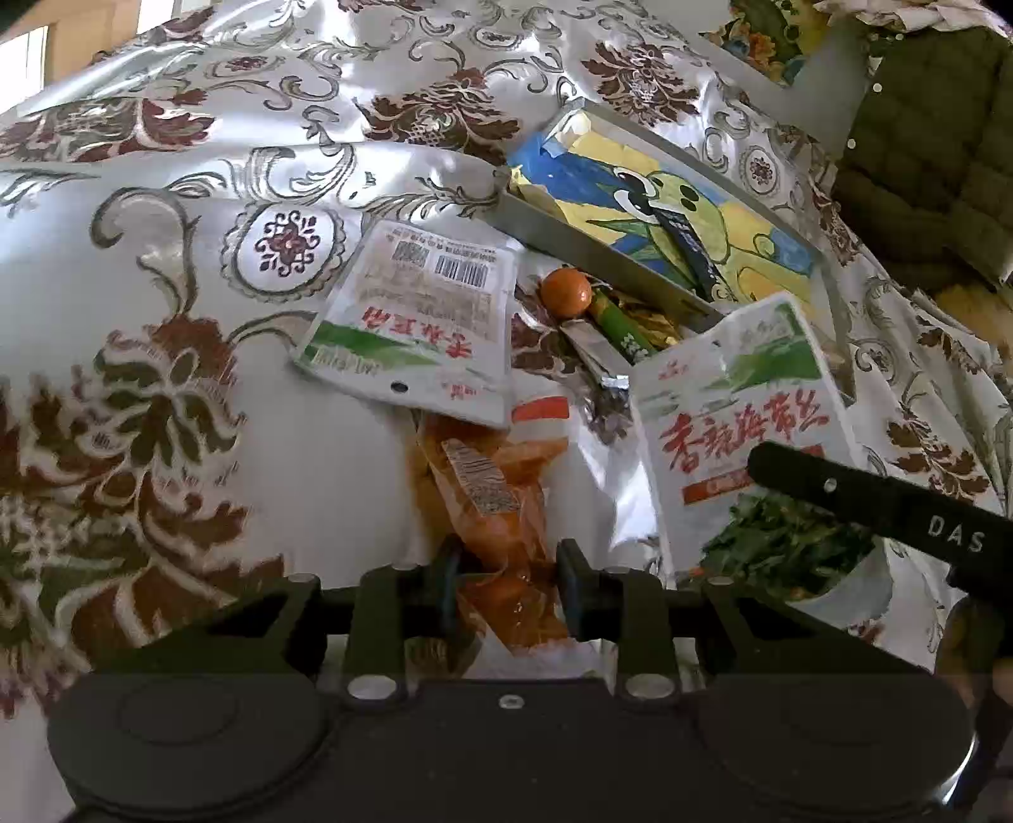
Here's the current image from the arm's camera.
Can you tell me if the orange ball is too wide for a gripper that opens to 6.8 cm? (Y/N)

N

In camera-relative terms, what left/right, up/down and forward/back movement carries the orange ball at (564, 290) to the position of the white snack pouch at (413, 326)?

8.2 cm left / 4.2 cm down / 7.6 cm back

